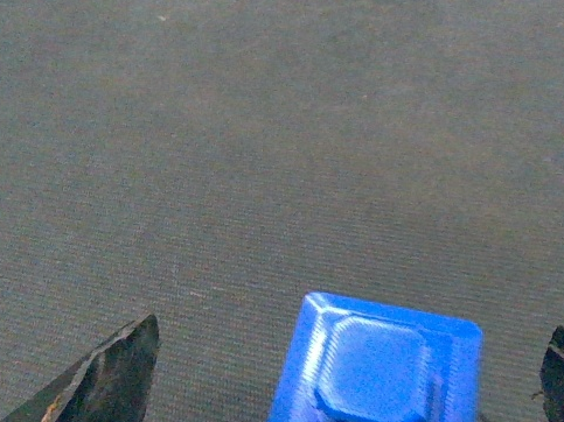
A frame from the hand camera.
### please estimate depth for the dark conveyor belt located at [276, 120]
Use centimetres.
28cm

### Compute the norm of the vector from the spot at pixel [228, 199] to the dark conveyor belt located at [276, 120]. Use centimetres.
6cm

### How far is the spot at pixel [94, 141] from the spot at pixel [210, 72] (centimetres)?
9cm

